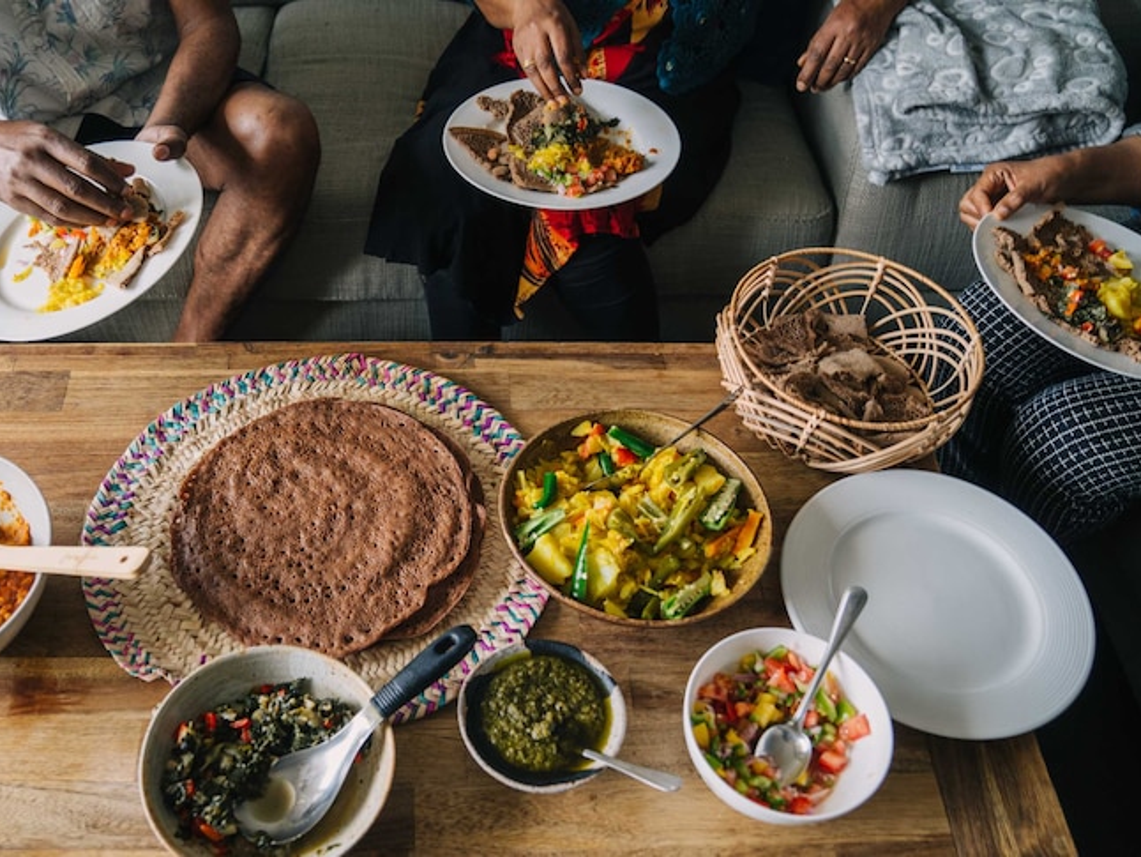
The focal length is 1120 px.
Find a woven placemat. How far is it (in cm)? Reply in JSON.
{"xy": [234, 403], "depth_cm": 105.6}
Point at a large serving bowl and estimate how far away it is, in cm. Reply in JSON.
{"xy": [654, 435], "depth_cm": 97.6}
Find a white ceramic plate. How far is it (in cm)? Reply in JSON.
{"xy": [945, 601], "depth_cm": 90.4}
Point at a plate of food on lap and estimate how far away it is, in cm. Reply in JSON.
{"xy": [73, 262], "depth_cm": 110.1}
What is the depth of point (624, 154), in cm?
125.9
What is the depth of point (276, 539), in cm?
95.8
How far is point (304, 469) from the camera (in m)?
1.00
